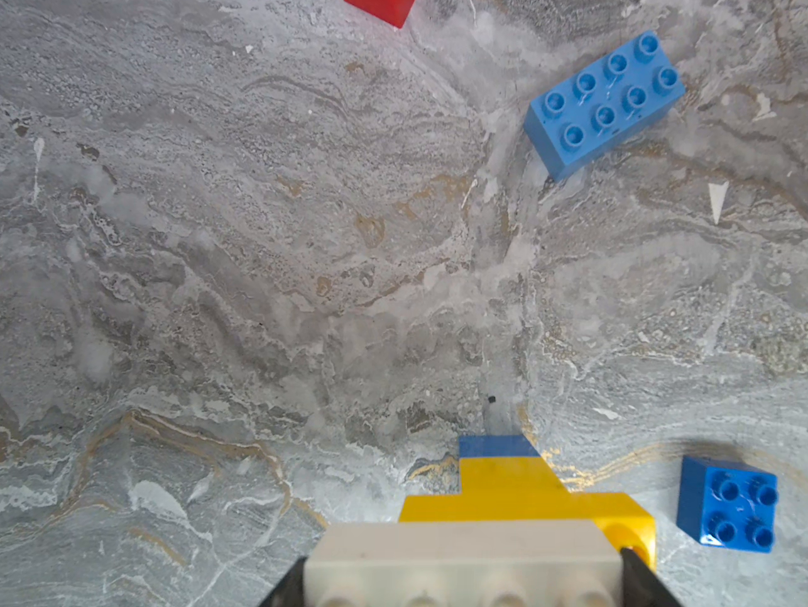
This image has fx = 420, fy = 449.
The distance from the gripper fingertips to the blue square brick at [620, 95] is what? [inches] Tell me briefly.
7.3 inches.

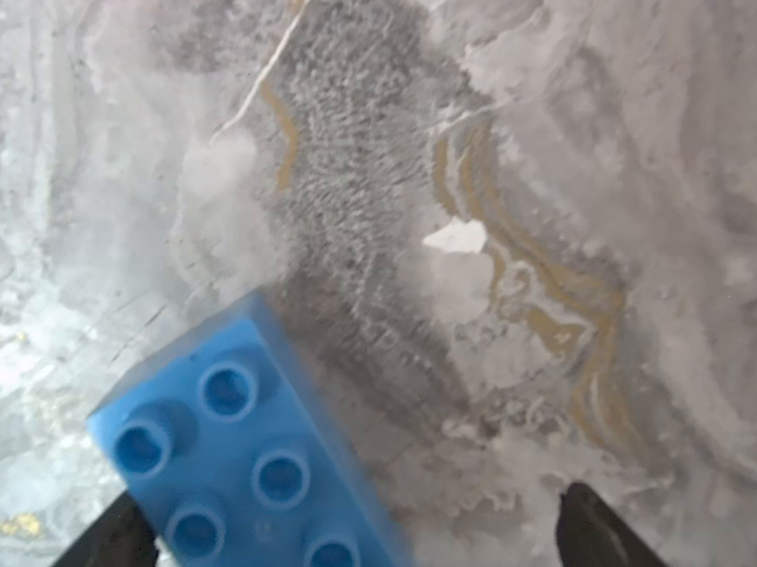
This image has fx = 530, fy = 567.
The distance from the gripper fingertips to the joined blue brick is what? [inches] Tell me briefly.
1.4 inches.

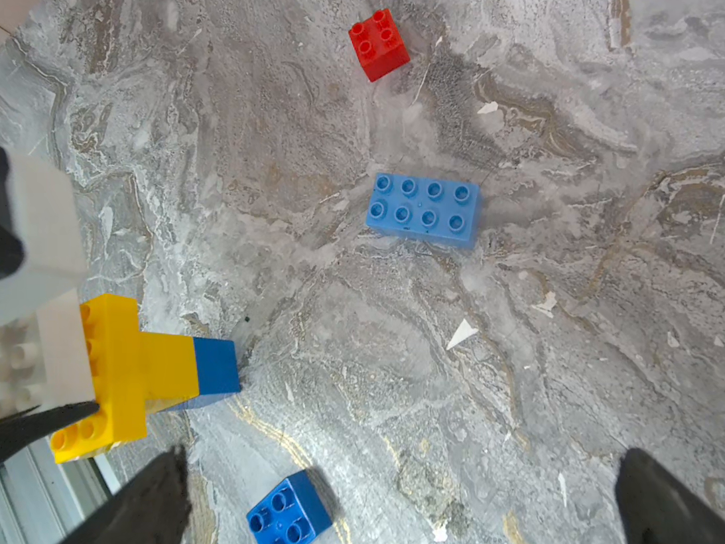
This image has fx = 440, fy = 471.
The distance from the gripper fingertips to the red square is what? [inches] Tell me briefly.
10.9 inches.

